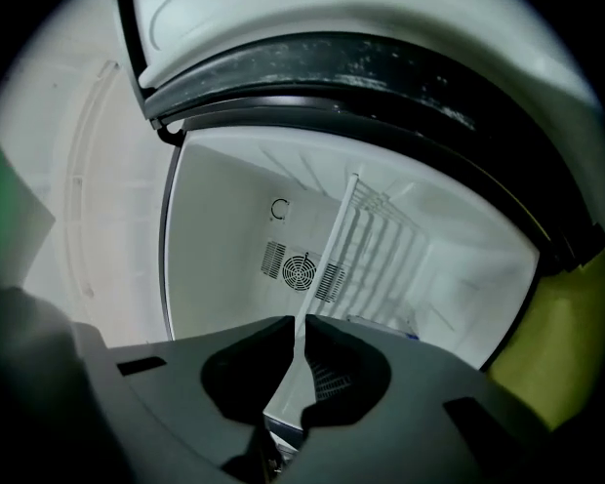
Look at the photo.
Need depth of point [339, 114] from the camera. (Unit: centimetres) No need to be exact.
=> 7 centimetres
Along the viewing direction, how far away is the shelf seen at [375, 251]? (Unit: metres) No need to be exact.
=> 0.29 metres
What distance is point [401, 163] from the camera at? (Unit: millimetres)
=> 81 millimetres
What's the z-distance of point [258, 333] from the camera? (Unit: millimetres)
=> 73 millimetres
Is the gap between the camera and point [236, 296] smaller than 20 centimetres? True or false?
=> false
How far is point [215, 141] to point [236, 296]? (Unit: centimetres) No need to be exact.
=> 36 centimetres
